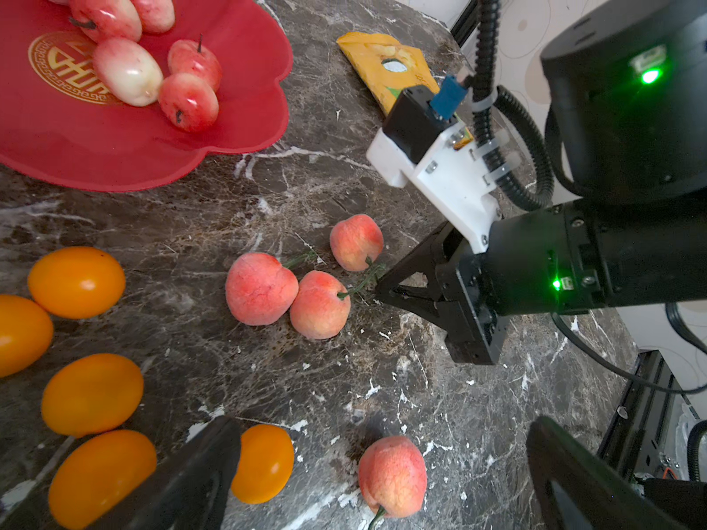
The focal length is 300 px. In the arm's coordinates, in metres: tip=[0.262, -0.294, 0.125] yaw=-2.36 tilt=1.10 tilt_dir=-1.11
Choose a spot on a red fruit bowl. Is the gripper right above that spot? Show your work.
Red fruit bowl: at (46, 120)
Spot straight below the gripper: (294, 442)
Offset right in the picture: about -0.170 m
Offset up in the picture: about 0.158 m
Picture right, in the arm's axes = (cos(yaw), sin(yaw)) = (cos(-2.36), sin(-2.36)) = (-0.710, -0.704)
Picture up, in the arm's axes = (-sin(yaw), cos(yaw)) = (0.704, -0.710)
Move = offset right * picture right + offset up * picture up = -0.170 * (-0.710, -0.704) + 0.158 * (0.704, -0.710) = (0.232, 0.007) m
Goal = tip + move = (0.262, -0.294) + (0.232, 0.007) = (0.494, -0.287) m
Distance to move = sqrt(0.232^2 + 0.007^2) = 0.232 m
Lined up (within 0.02 m)? 0.232 >= 0.02, so no
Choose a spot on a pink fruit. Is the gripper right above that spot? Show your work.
Pink fruit: at (260, 285)
Spot straight below the gripper: (294, 442)
Offset right in the picture: about -0.036 m
Offset up in the picture: about 0.073 m
Picture right, in the arm's axes = (cos(yaw), sin(yaw)) = (cos(-2.36), sin(-2.36)) = (-0.710, -0.704)
Picture up, in the arm's axes = (-sin(yaw), cos(yaw)) = (0.704, -0.710)
Move = offset right * picture right + offset up * picture up = -0.036 * (-0.710, -0.704) + 0.073 * (0.704, -0.710) = (0.077, -0.026) m
Goal = tip + move = (0.262, -0.294) + (0.077, -0.026) = (0.339, -0.320) m
Distance to move = sqrt(0.077^2 + (-0.026)^2) = 0.081 m
Lined up (within 0.02 m)? 0.081 >= 0.02, so no
